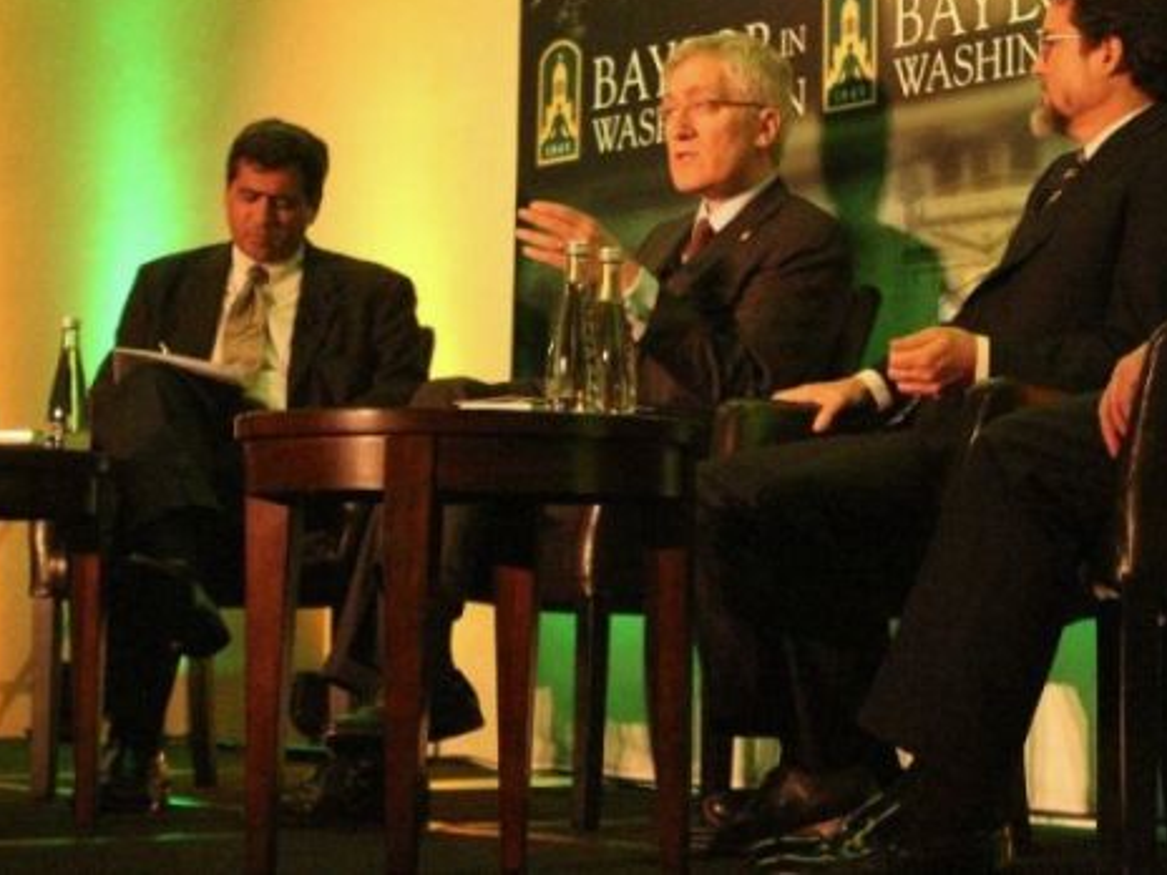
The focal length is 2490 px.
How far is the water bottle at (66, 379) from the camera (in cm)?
423.8
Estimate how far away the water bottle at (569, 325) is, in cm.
317.8
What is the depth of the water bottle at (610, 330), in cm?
321.5
